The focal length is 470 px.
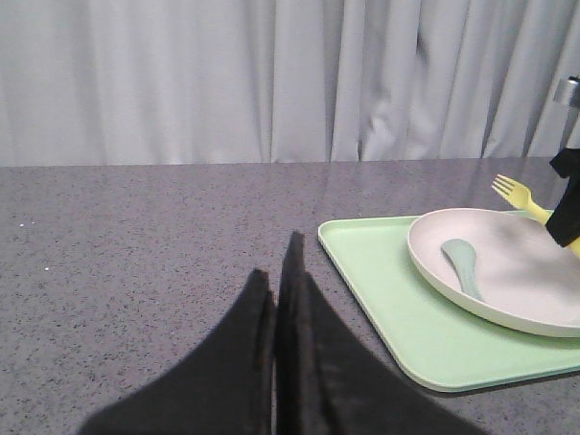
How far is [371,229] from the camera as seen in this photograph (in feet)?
1.972

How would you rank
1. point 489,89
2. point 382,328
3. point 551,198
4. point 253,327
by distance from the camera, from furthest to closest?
point 489,89
point 551,198
point 382,328
point 253,327

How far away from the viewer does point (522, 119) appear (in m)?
0.904

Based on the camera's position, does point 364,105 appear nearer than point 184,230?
No

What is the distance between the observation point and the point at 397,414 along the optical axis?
2.52 inches

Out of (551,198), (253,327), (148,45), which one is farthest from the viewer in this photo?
(551,198)

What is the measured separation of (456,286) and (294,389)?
0.443m

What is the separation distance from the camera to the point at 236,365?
75 millimetres

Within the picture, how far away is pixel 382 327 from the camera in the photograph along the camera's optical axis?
43.1 centimetres

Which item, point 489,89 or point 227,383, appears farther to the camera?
point 489,89

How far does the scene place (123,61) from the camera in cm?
66.3

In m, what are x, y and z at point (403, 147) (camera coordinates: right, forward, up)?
(0.209, 0.867, 0.130)

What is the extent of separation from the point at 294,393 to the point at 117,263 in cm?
44.5

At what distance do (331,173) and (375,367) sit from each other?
27.80 inches

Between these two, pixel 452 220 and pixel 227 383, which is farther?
pixel 452 220

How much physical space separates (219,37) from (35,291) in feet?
1.427

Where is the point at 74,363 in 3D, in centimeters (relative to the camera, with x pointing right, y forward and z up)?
(-16.6, 36.9, -11.2)

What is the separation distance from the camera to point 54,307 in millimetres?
424

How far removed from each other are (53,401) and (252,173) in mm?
468

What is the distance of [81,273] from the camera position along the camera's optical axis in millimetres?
472

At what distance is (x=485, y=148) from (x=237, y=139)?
500 millimetres

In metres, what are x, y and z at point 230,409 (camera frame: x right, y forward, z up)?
(-0.008, 0.062, -0.025)

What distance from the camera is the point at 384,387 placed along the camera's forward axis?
7.1 cm
